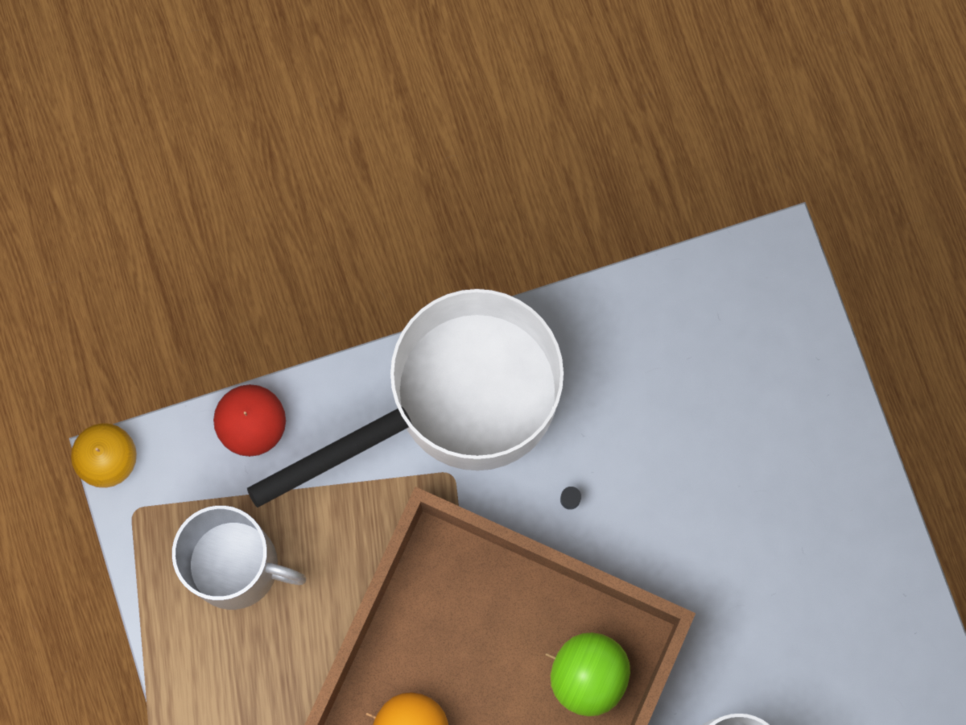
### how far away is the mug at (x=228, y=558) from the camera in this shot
210 cm

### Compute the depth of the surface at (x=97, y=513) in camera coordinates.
212 cm

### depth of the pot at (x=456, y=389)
214 cm

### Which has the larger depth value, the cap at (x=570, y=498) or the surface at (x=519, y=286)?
the surface at (x=519, y=286)

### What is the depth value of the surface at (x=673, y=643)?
202 cm

